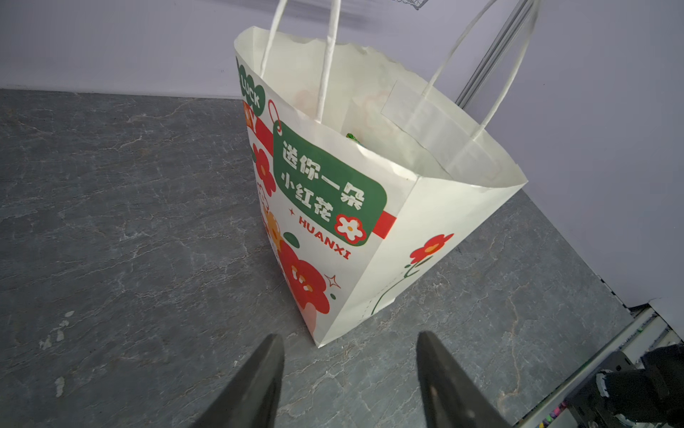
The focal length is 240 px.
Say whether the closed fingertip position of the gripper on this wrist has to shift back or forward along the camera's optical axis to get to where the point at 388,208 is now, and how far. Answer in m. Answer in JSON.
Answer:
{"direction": "forward", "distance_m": 0.058}

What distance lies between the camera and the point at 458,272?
1.506 ft

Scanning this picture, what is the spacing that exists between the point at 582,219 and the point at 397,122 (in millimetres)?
703

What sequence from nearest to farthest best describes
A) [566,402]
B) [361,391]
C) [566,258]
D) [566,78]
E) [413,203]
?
[413,203], [361,391], [566,402], [566,258], [566,78]

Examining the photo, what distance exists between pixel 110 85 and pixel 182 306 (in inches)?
18.57

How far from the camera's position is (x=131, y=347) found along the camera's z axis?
10.66 inches

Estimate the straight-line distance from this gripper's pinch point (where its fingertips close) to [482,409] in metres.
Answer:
0.049

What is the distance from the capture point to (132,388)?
25.3 centimetres

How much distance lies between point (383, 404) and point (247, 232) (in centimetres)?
29.8

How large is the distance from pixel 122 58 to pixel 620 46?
3.512 ft

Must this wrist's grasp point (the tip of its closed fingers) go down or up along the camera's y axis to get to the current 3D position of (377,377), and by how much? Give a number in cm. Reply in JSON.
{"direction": "down", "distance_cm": 15.8}

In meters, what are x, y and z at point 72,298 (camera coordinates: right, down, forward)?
(-0.321, 0.096, 0.281)

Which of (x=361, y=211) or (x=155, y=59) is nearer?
(x=361, y=211)

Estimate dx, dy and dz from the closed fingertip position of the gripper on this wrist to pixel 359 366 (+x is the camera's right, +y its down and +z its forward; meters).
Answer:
(0.019, 0.145, 0.229)

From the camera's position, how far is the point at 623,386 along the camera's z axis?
14.73 inches

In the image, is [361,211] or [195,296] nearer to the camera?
[361,211]

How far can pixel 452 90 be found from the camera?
85.1 cm

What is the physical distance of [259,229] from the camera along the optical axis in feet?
1.295

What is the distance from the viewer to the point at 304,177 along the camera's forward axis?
0.562ft

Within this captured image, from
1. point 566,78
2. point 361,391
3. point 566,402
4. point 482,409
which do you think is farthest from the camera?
point 566,78

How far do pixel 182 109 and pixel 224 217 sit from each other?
0.898ft

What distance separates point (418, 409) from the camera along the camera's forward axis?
0.315 metres

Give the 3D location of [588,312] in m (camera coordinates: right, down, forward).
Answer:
(0.502, 0.197, 0.496)

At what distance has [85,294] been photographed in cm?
28.6

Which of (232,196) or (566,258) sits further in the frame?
(566,258)

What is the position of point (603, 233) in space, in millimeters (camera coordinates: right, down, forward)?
(663, 54, 618)

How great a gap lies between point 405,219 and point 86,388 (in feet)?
1.169
